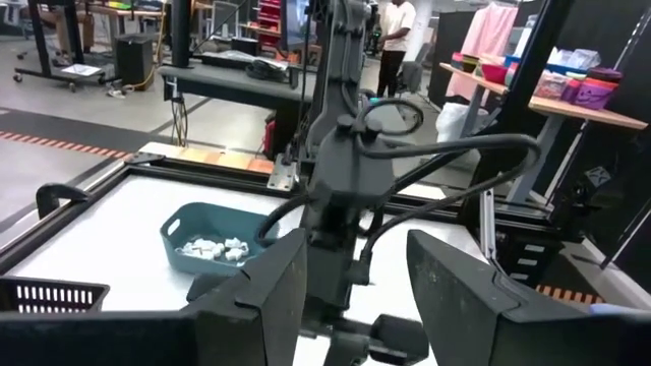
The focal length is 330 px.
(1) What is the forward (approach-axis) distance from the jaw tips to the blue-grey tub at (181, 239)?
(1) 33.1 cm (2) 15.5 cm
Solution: 1
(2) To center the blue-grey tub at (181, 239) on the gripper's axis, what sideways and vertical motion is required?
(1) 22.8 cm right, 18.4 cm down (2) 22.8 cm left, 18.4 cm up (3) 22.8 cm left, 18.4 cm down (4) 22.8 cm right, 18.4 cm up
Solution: 3
